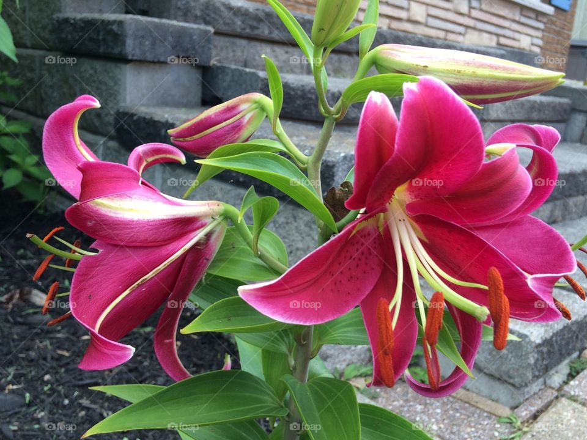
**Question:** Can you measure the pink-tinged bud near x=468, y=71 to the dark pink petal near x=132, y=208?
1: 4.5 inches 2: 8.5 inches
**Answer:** 2

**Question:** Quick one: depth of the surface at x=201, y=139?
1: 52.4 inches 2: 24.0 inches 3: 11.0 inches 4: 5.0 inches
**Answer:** 2

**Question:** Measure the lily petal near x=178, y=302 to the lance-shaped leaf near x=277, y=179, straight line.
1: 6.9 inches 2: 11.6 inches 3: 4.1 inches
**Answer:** 3

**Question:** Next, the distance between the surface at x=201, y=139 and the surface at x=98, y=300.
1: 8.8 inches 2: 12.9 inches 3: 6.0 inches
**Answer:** 3

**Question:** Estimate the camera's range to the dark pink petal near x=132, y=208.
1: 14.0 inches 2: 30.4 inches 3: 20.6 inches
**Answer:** 3

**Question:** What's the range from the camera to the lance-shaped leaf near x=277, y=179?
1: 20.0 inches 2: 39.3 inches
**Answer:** 1

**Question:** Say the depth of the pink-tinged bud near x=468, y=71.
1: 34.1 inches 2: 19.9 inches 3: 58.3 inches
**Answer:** 2

